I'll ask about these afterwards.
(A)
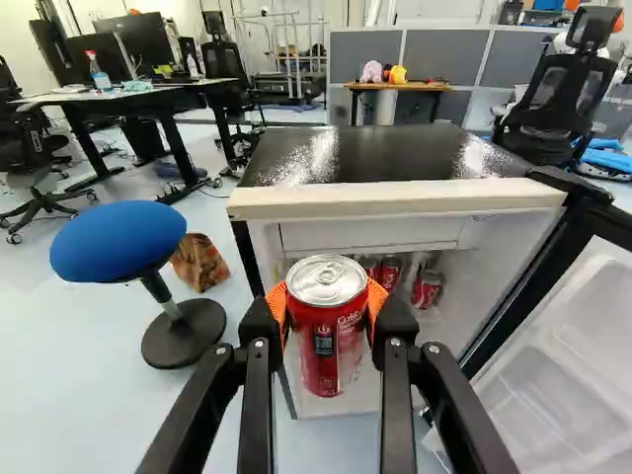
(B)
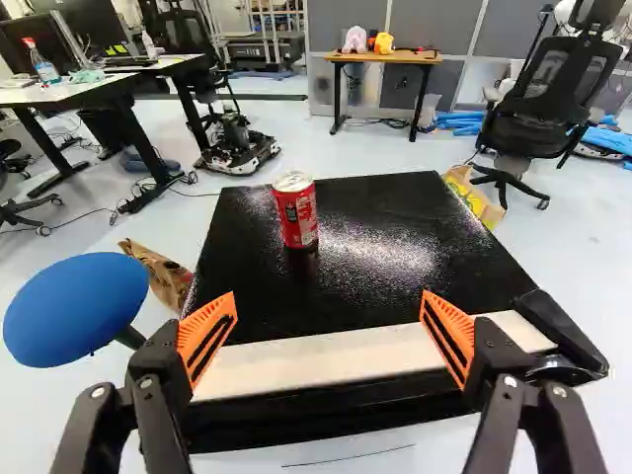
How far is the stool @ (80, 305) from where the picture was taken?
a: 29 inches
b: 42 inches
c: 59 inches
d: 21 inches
d
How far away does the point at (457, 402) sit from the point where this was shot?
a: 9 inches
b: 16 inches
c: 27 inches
a
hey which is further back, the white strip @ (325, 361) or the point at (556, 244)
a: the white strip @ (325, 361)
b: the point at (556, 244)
b
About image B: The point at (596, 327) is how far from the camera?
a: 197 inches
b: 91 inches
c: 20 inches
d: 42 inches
d
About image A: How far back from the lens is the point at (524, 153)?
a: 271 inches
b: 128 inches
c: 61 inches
c
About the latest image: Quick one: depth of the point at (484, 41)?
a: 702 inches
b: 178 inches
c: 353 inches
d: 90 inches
d
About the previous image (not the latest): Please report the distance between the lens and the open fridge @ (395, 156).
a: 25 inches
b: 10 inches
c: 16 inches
c
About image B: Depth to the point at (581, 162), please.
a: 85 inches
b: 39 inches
a
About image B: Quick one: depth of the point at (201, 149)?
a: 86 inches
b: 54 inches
a
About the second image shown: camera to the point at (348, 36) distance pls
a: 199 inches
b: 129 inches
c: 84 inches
c
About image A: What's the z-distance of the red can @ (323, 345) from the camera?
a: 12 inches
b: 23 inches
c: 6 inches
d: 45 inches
c
